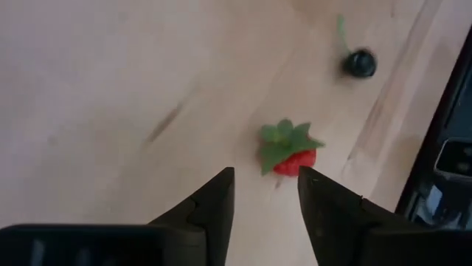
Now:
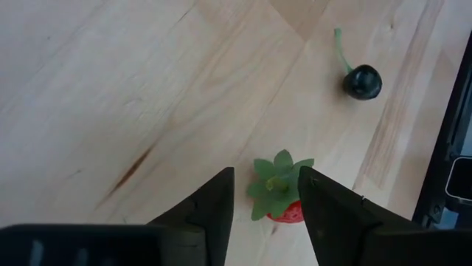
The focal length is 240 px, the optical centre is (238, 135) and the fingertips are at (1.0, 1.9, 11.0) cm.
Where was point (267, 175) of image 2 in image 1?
[272, 138]
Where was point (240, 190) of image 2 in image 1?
[250, 152]
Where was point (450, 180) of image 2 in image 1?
[439, 158]
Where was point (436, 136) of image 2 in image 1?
[430, 120]
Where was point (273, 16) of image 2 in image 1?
[284, 7]
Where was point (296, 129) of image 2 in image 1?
[299, 101]
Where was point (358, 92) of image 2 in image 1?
[356, 72]
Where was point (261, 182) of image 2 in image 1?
[267, 144]
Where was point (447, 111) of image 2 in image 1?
[442, 96]
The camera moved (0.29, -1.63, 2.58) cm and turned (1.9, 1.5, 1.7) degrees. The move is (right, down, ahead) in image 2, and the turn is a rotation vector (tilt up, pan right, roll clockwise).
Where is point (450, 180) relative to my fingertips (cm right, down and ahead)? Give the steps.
Same point in image 1: (439, 158)
Lens distortion: small
With the camera's turn undone = (439, 158) rotated by (-1.9, -1.5, -1.7) degrees = (430, 160)
Parallax in x = 430 - 450 = -20 px
Pixels from centre = 430 - 238 = 192 px
Depth = (focal length · move right - pixels from centre · move ahead) / parallax = (240 · 0.29 - 192 · 2.58) / (-20) = (69.6 - 495.36) / (-20) = -425.76 / (-20) = 21.3 cm
Right of the camera ≈ 19.1 cm
Down from the camera ≈ 4.0 cm
From the fingertips = (right, down, depth) - fingertips = (19.1, 4.0, 21.3) - (1.0, 1.9, 11.0) = (18.1, 2.1, 10.3) cm
Is that point where the fingertips would close? no
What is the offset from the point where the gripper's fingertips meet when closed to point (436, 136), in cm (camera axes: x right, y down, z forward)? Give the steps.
Same point in image 1: (430, 120)
Lens distortion: small
With the camera's turn undone = (430, 120) rotated by (-1.9, -1.5, -1.7) degrees = (419, 123)
Parallax in x = 419 - 436 = -17 px
Pixels from centre = 419 - 238 = 181 px
Depth = (focal length · move right - pixels from centre · move ahead) / parallax = (240 · 0.29 - 181 · 2.58) / (-17) = (69.6 - 466.98) / (-17) = -397.38 / (-17) = 23.4 cm
Right of the camera ≈ 19.6 cm
Down from the camera ≈ 0.0 cm
From the fingertips = (right, down, depth) - fingertips = (19.6, 0.0, 23.4) - (1.0, 1.9, 11.0) = (18.6, -1.9, 12.4) cm
Is that point where the fingertips would close? no
